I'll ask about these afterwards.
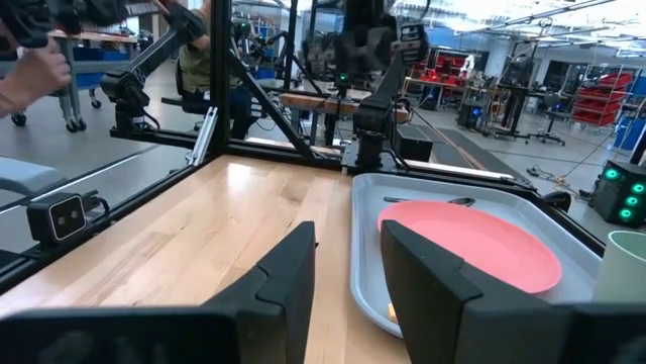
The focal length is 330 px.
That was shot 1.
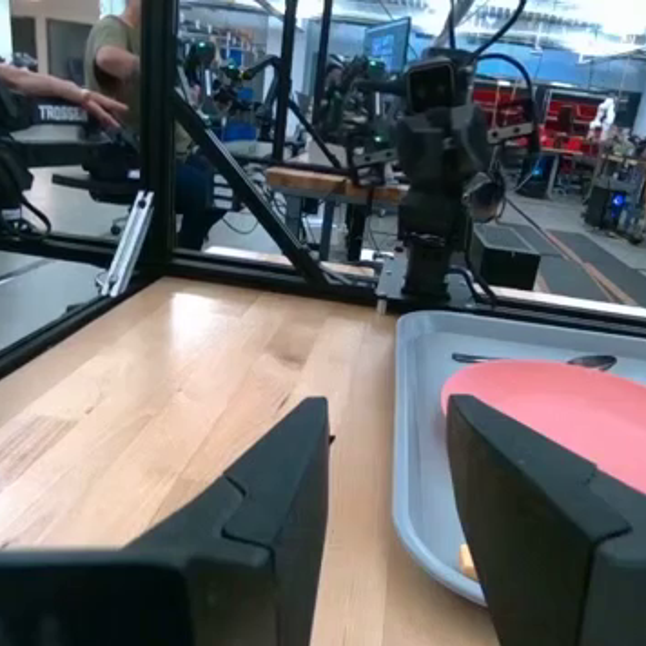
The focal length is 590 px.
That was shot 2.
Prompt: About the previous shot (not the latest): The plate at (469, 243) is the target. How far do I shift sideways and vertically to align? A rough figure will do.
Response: 21 centimeters right, then 20 centimeters down

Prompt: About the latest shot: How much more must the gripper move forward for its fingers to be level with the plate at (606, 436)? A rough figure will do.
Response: 33 centimeters

